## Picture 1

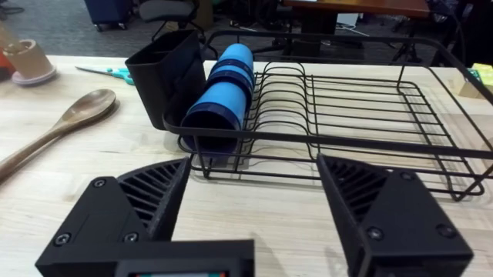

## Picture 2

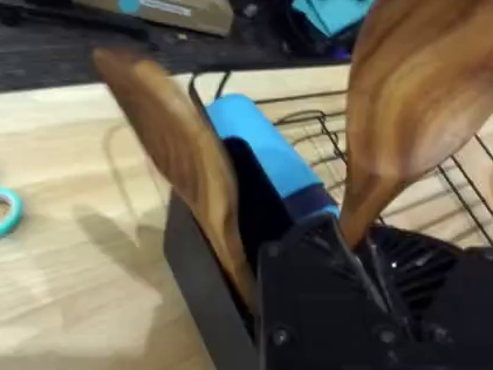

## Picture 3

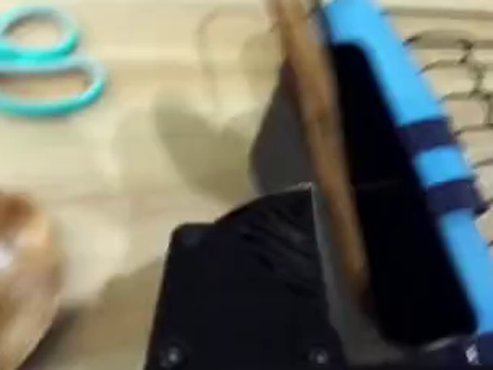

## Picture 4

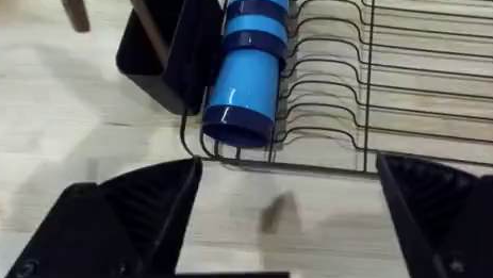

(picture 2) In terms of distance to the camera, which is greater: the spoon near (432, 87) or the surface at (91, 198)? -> The surface at (91, 198).
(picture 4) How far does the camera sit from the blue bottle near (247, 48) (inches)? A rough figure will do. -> 16 in.
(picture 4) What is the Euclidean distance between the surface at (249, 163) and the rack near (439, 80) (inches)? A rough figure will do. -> 10 in.
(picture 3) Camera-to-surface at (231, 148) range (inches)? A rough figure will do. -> 16 in.
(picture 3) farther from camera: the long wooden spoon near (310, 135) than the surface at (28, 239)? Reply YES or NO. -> NO.
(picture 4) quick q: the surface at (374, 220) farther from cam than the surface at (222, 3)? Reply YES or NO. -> NO.
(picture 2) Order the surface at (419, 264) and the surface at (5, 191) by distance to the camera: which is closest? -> The surface at (419, 264).
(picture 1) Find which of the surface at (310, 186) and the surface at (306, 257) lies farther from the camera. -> The surface at (310, 186).
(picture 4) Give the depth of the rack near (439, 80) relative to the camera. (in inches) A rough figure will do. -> 18 in.
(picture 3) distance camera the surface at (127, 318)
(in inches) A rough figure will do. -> 13 in.
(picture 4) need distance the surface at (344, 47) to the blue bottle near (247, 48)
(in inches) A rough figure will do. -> 6 in.
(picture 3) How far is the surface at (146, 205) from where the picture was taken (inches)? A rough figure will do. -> 14 in.
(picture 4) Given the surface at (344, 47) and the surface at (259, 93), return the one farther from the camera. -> The surface at (344, 47).
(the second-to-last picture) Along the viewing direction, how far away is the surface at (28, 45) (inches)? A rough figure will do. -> 15 in.
